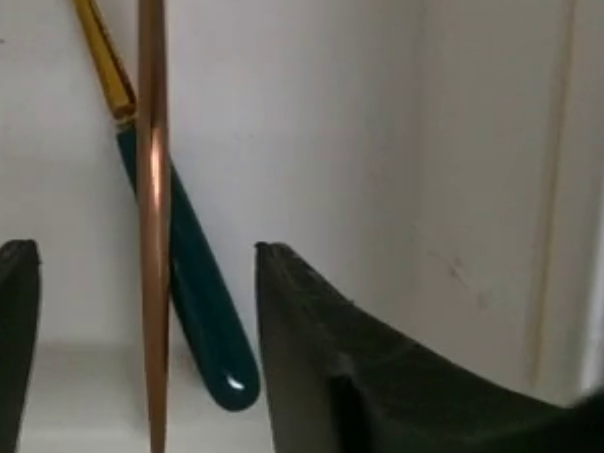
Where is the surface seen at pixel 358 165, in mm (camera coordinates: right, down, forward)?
(14, -16, 212)

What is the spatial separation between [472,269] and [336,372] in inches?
4.10

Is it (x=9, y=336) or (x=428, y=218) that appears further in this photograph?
(x=428, y=218)

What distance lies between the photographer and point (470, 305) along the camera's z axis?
187 millimetres

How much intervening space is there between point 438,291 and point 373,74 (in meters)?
0.057

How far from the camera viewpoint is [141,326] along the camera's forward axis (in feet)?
0.727

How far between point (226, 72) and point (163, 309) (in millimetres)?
67

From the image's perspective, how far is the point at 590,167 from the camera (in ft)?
0.427

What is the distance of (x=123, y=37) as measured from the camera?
0.194m

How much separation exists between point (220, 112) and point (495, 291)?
0.261 feet

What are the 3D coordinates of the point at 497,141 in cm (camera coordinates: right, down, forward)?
(3.9, -1.8, 16.9)

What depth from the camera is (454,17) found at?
19.0 centimetres

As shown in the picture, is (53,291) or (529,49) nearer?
(529,49)

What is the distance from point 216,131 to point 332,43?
37 millimetres

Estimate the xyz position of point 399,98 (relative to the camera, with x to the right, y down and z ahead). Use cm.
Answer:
(2.4, -3.3, 20.7)

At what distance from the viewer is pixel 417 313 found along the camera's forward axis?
22.4cm

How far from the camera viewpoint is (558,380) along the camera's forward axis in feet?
0.473

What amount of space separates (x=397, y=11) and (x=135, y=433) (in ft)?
0.458

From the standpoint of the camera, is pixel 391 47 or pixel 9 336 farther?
pixel 391 47

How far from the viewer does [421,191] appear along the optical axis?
0.698 ft

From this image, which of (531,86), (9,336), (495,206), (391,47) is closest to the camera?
(9,336)

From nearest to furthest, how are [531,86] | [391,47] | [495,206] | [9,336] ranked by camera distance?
[9,336] < [531,86] < [495,206] < [391,47]

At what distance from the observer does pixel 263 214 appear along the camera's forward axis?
0.214 meters
